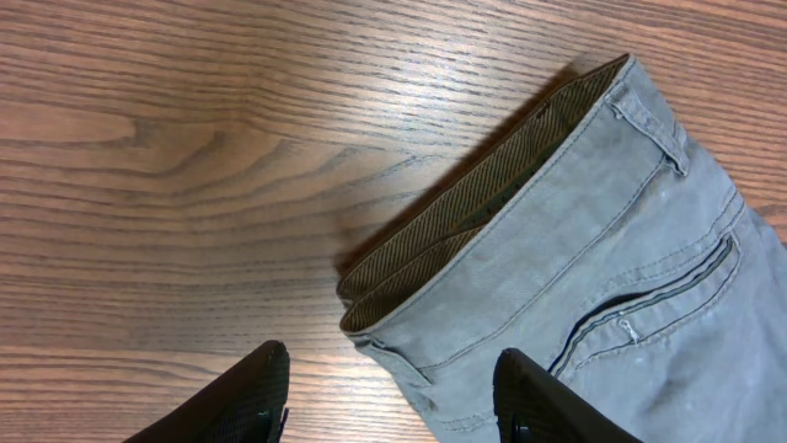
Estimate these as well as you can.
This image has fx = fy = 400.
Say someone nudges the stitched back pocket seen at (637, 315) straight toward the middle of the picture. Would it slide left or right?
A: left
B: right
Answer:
A
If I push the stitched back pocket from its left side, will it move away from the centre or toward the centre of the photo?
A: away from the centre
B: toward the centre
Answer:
A
